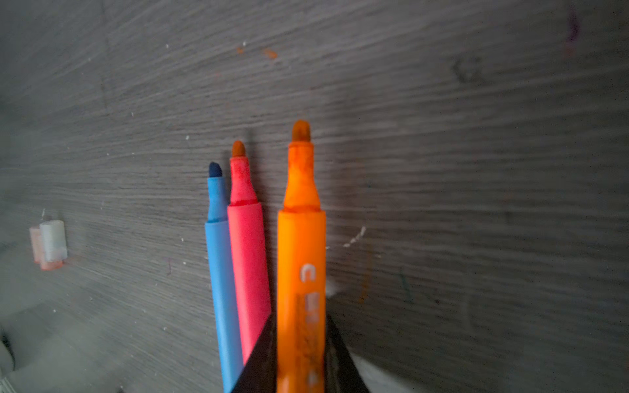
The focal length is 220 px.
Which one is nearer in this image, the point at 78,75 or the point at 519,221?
the point at 519,221

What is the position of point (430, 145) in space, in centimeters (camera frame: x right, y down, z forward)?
(4.2, -1.6, 7.2)

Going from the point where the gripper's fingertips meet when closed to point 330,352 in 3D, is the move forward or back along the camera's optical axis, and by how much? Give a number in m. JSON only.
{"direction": "back", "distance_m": 0.025}

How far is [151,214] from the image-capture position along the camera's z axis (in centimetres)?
14.5

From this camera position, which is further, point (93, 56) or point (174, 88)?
point (93, 56)

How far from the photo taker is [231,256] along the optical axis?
10.5 cm

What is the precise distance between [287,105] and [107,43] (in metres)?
0.142

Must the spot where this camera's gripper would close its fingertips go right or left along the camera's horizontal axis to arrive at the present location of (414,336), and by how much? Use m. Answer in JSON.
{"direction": "right", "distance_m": 0.043}

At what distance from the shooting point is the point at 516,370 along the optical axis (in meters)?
0.069

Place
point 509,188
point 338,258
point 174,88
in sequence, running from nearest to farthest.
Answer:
point 509,188
point 338,258
point 174,88

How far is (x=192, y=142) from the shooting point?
12.0 centimetres

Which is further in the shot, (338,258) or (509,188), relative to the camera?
(338,258)

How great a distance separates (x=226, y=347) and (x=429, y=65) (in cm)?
13.7

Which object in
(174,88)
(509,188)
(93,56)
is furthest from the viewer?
(93,56)

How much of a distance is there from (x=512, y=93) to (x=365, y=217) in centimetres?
5.4

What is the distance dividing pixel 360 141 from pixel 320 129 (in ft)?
0.054

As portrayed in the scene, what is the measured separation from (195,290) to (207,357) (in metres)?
0.042

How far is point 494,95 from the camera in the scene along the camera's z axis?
2.48 inches

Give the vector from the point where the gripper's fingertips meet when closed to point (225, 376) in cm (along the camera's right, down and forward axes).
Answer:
(-3.6, 3.3, 1.6)

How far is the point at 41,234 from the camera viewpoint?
0.215 meters

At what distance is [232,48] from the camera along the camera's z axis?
100 mm

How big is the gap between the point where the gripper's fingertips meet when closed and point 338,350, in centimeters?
2.8

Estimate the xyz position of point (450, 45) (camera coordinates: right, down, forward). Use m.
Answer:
(0.045, -0.043, 0.066)

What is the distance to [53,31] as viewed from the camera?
174 millimetres

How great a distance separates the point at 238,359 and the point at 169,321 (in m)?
0.076

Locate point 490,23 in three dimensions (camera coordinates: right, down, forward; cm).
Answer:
(5.3, -4.6, 6.1)

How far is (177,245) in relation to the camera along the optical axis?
5.41 inches
